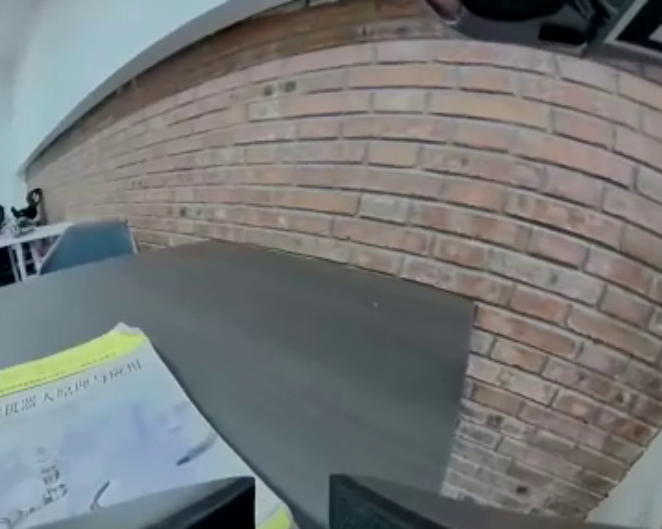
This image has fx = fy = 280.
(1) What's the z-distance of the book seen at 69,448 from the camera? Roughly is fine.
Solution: Roughly 4in.
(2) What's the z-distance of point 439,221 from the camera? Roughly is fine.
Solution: Roughly 25in.
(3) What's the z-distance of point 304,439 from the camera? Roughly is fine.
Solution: Roughly 7in.
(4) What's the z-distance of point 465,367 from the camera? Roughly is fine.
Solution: Roughly 12in.
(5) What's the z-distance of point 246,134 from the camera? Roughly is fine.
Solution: Roughly 33in.
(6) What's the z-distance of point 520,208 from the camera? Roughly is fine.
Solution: Roughly 22in.
